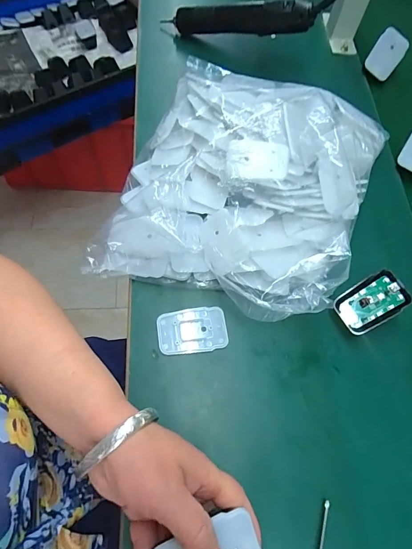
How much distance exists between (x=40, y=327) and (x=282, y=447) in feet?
0.779

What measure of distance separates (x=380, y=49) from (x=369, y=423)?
1.716 feet

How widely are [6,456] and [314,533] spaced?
0.836ft

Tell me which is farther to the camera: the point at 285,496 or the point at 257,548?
the point at 285,496

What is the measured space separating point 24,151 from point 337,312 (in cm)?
82.0

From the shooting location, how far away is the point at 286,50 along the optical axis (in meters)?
0.547

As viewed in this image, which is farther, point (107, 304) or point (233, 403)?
point (107, 304)

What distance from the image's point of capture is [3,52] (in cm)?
92.8

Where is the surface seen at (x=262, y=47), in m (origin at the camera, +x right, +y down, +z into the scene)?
(0.084, -0.336, 0.525)

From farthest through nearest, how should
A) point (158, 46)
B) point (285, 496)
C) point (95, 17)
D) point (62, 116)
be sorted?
1. point (95, 17)
2. point (62, 116)
3. point (158, 46)
4. point (285, 496)

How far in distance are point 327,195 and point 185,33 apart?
0.360 metres

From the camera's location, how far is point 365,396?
1.148ft

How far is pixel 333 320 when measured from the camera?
1.255 feet

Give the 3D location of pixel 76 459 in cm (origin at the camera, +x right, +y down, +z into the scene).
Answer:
(-12.6, 18.0, 34.4)

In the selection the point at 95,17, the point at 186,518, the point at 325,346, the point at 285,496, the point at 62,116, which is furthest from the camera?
the point at 95,17

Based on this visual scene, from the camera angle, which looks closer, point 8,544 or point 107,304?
point 8,544

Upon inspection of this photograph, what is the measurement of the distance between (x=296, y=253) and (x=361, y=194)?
0.123m

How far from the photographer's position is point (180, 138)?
0.426m

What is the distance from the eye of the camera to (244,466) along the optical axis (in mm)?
320

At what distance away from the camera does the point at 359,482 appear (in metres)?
0.320

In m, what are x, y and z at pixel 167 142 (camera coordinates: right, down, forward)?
(-0.047, -0.160, 0.429)

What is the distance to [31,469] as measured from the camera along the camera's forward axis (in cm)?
25.1

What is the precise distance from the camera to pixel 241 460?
32.1 cm
